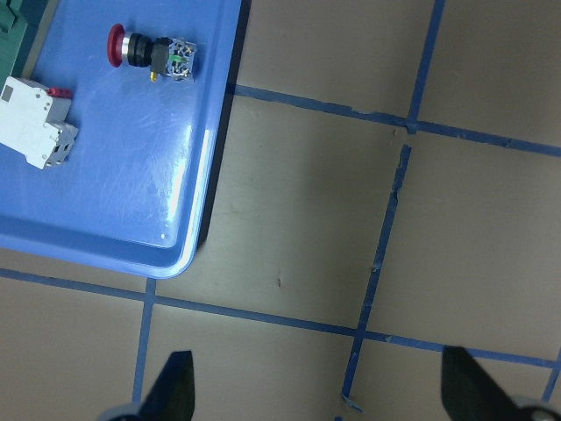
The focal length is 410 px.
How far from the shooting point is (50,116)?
0.378 m

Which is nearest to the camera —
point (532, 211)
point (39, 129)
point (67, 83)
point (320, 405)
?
point (39, 129)

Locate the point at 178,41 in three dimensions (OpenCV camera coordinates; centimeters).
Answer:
(-9.5, -15.4, 36.8)

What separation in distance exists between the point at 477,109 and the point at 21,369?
0.581 metres

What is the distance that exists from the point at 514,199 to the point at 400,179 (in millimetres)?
125

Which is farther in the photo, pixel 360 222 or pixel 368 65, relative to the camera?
pixel 360 222

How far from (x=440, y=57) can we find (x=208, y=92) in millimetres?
230

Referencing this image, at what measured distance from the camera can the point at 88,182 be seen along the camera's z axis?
42.3 centimetres

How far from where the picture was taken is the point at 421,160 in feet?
1.386

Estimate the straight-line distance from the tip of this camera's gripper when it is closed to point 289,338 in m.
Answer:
0.317

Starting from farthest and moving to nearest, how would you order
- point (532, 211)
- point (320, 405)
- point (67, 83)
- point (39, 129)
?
1. point (320, 405)
2. point (532, 211)
3. point (67, 83)
4. point (39, 129)

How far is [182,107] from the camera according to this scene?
0.408 meters

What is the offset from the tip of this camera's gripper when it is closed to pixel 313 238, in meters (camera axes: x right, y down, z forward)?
(0.021, -0.029, 0.279)

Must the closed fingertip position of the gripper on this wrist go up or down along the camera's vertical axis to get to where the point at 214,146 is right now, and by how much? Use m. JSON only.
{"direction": "up", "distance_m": 0.121}

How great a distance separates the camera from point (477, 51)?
0.399 metres

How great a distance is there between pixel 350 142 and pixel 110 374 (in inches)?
14.94

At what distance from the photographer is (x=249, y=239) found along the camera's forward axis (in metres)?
0.439

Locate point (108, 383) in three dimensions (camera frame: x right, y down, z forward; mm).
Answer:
(-205, 201, 475)

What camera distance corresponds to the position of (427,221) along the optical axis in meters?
0.437

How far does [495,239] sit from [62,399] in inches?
20.86

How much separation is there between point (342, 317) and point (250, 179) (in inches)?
7.39

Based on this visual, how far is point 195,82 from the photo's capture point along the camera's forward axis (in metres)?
0.403

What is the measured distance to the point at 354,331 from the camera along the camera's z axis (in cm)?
46.5

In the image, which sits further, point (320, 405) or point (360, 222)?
point (320, 405)

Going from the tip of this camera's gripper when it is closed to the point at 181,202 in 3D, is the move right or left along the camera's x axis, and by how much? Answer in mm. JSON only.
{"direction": "left", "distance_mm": 119}

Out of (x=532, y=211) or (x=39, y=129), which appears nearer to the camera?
(x=39, y=129)

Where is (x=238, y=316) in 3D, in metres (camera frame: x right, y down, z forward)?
(-0.050, 0.117, 0.459)
